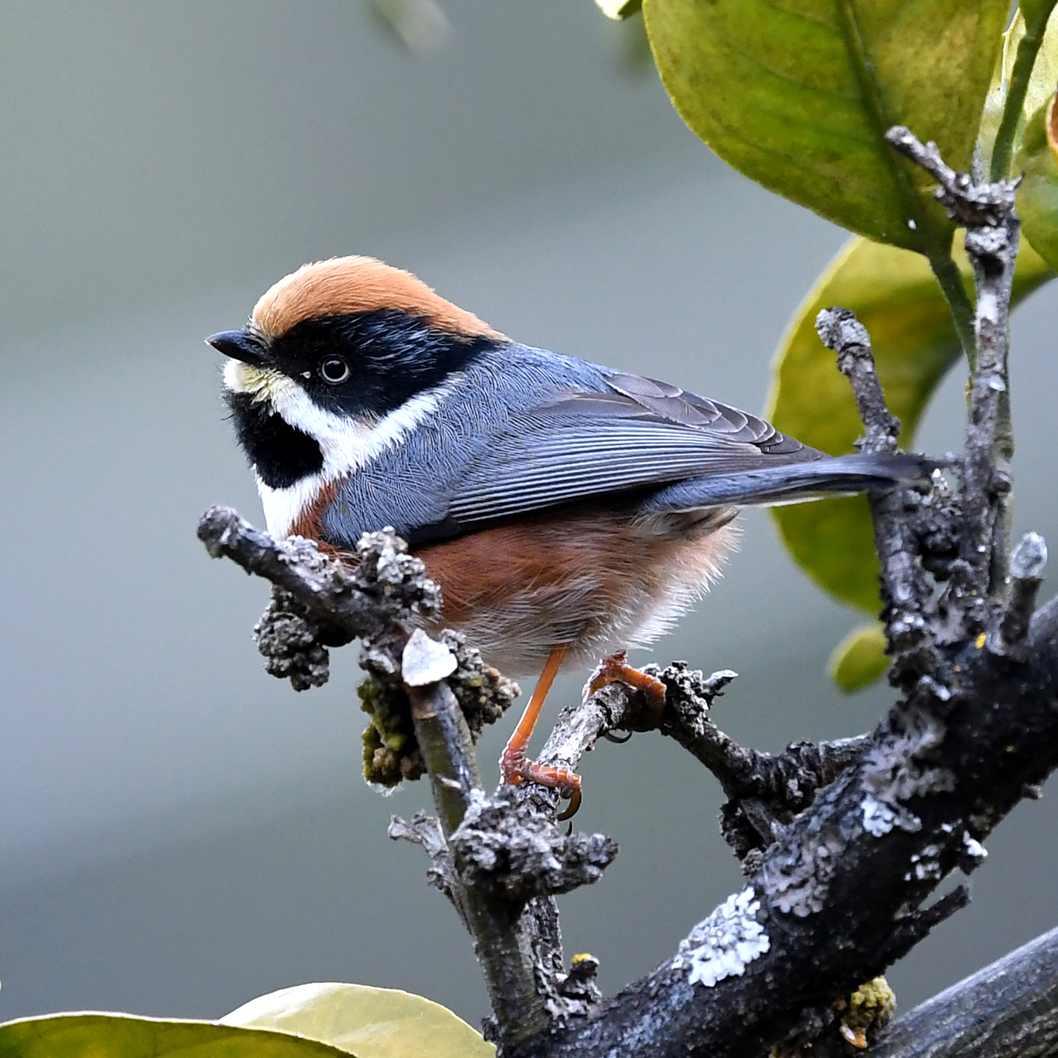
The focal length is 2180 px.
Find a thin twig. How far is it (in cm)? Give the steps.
Pixel: (993, 359)
Edges: (969, 177), (997, 596)
Size in the image = √((997 − 969)² + (596 − 177)²) = 420 px
Physical size ≈ 5.6 cm
Distance = focal length × physical size / size in the image = 2180 × 5.6 / 420 = 29.1 cm
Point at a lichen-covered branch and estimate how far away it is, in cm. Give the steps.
Pixel: (444, 726)
Edges: (225, 508), (583, 1010)
Size in the image = √((583 − 225)² + (1010 − 508)²) = 617 px
Physical size ≈ 8.3 cm
Distance = focal length × physical size / size in the image = 2180 × 8.3 / 617 = 29.3 cm
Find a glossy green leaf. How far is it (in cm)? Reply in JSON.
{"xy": [132, 1041], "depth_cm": 28.5}
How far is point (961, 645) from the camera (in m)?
0.28
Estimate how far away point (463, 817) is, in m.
0.28
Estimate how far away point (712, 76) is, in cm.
32.1
